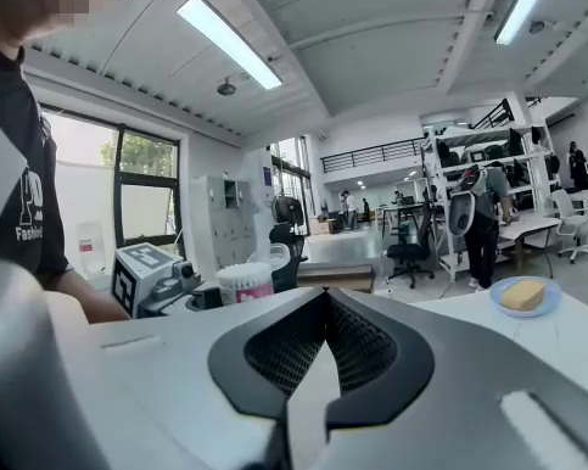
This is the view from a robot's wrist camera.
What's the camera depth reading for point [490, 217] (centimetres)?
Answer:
about 119 cm
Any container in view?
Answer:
yes
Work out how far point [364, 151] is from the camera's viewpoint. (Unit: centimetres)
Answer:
about 410 cm
